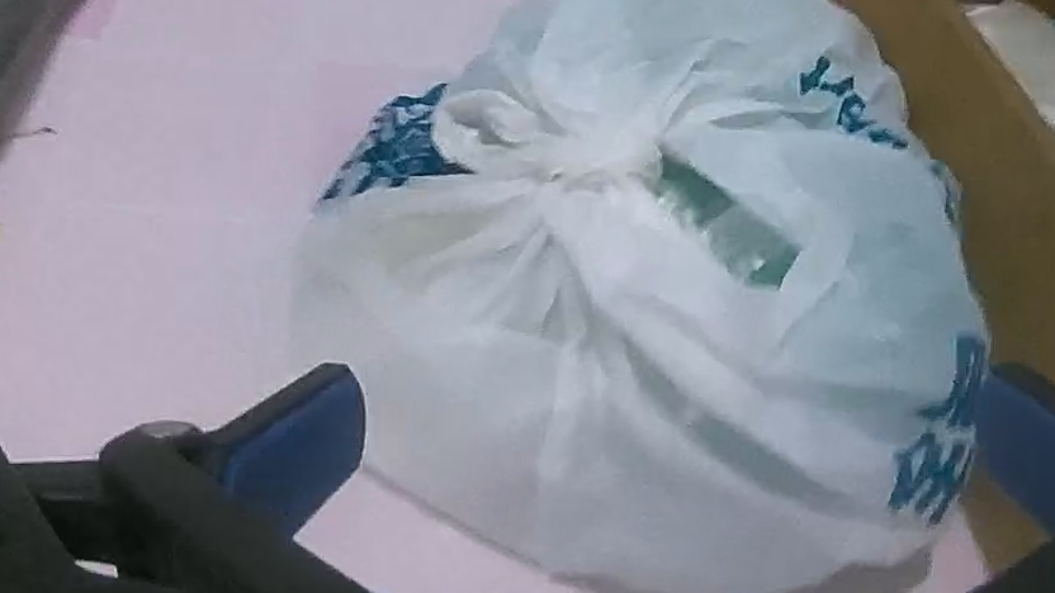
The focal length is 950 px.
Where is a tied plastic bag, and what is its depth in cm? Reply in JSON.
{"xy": [662, 278], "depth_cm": 24.9}
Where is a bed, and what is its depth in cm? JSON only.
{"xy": [156, 178], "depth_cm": 32.7}
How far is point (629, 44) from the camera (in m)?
0.314
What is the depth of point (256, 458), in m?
0.101
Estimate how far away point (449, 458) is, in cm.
25.7
